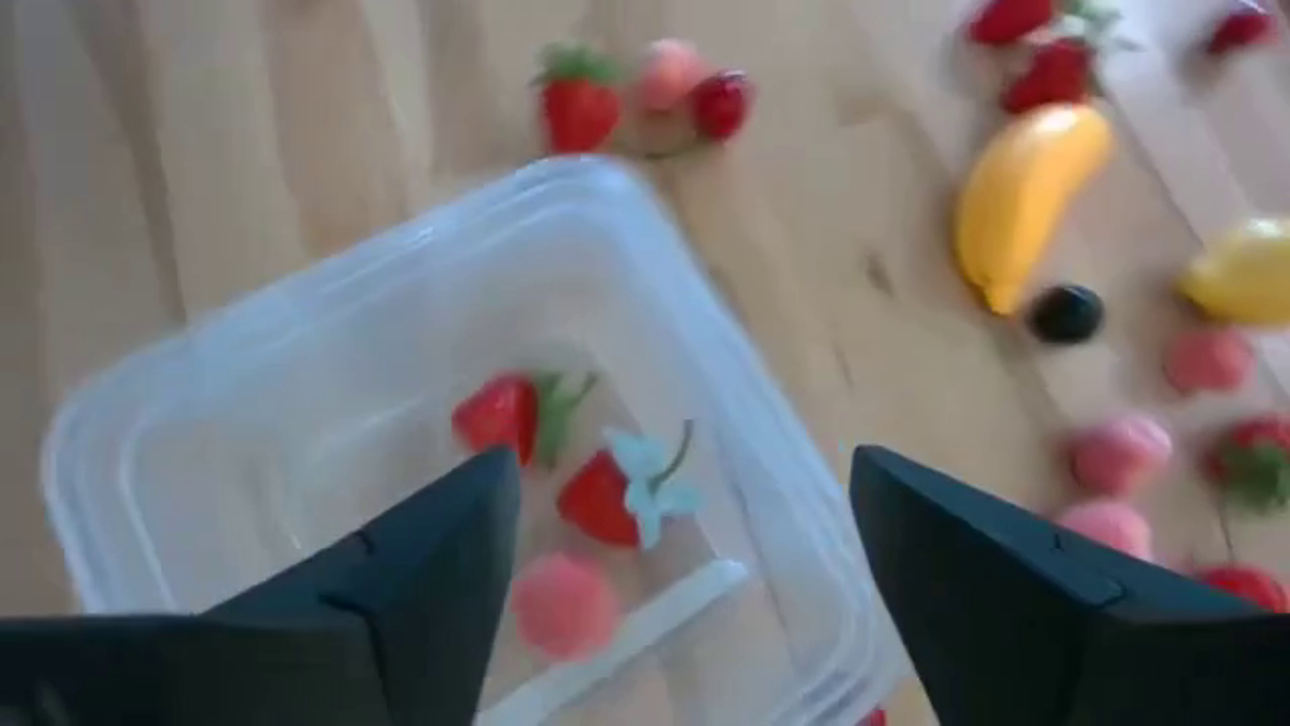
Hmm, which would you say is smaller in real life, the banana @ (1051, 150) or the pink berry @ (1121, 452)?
the pink berry
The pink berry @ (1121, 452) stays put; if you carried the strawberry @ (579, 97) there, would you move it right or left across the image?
right
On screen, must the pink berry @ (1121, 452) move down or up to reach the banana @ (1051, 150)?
up
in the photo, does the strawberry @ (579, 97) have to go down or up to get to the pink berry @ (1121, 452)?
down
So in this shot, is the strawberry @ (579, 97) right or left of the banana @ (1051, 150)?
left
